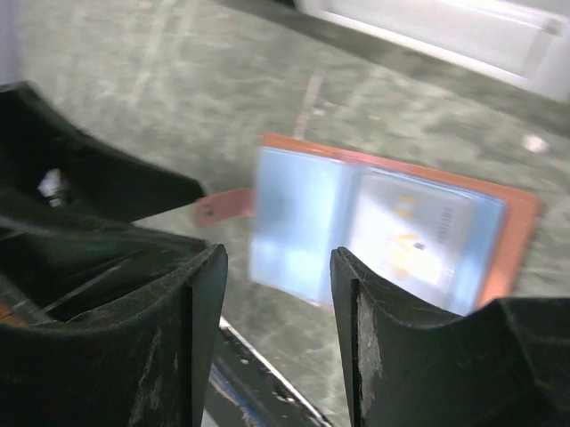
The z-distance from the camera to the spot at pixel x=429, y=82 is 16.9cm.
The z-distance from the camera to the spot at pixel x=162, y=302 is 8.7cm.
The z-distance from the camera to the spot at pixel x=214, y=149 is 27.5cm.
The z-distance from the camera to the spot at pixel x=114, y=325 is 6.8cm.
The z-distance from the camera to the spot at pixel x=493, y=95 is 15.4cm.
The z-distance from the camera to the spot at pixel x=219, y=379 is 32.3cm.
